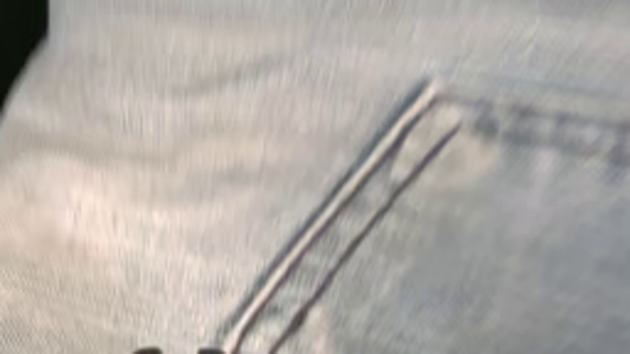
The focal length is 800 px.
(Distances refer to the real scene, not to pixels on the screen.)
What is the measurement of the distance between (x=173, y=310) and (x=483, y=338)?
58 mm

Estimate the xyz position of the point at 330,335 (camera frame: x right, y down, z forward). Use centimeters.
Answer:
(0.2, 3.0, 15.6)

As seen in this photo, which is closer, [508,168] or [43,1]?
[508,168]

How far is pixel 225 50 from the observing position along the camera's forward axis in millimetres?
160

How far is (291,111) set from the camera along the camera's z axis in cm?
15.7

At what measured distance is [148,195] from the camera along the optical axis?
0.530 ft

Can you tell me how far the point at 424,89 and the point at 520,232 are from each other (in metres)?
0.031

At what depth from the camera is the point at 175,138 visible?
161mm

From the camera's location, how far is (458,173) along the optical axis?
155mm

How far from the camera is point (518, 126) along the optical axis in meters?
0.155

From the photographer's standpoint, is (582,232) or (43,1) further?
(43,1)

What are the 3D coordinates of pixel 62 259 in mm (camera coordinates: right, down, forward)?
(-52, 17, 162)

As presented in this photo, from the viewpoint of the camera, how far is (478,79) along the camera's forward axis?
0.155m

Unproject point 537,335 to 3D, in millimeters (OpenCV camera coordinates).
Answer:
(38, 28, 152)

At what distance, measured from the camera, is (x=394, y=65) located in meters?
0.156

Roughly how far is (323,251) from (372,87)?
33 millimetres

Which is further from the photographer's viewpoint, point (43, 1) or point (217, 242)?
point (43, 1)

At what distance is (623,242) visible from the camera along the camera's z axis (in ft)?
0.505

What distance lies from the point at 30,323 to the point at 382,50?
8.9cm
